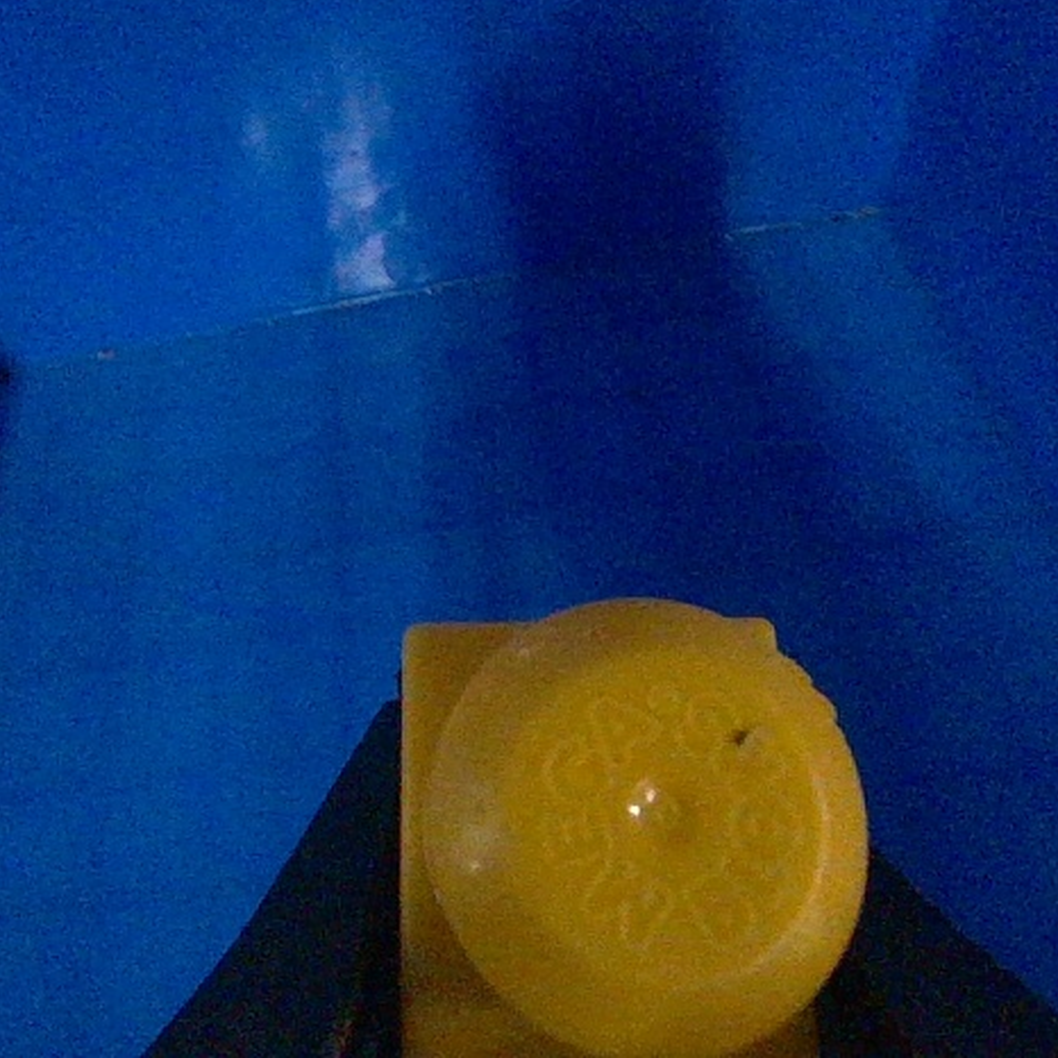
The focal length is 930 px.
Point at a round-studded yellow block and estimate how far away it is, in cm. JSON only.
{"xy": [648, 825], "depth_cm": 6.4}
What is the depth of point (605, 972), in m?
0.061
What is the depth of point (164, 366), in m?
0.325
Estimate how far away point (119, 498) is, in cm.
29.8
